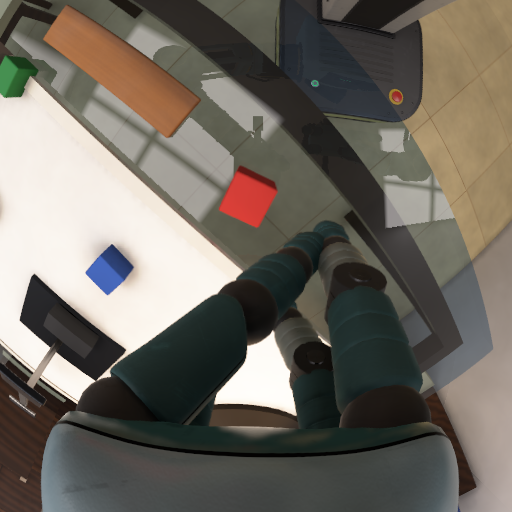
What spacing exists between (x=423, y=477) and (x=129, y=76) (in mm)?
276

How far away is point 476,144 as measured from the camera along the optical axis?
83.3 centimetres

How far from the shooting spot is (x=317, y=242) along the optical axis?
0.104 metres

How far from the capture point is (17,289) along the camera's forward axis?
0.943ft

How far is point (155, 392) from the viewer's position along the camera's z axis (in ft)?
0.136

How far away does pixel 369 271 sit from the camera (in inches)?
3.11

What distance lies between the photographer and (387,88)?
579 mm

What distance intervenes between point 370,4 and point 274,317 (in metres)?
0.686

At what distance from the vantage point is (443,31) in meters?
0.613

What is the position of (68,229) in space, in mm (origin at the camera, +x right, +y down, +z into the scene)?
(-209, -30, 244)

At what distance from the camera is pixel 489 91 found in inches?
27.70

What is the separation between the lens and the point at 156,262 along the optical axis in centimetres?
26.2

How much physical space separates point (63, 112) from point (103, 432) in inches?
11.02

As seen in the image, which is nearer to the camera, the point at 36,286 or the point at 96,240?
the point at 96,240

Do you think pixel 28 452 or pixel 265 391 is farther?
pixel 28 452

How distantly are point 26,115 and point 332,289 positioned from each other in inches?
13.08

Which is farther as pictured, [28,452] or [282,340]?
[28,452]

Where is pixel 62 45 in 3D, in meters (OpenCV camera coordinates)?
(-0.190, -0.206, 0.150)

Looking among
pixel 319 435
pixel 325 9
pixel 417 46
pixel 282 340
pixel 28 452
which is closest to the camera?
pixel 319 435

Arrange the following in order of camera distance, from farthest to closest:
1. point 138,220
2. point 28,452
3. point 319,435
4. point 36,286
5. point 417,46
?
point 28,452 → point 417,46 → point 36,286 → point 138,220 → point 319,435

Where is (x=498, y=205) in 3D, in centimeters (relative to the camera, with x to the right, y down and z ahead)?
(126.9, -26.4, 95.7)

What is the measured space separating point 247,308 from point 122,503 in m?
0.052

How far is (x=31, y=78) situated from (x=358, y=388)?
1.148 feet
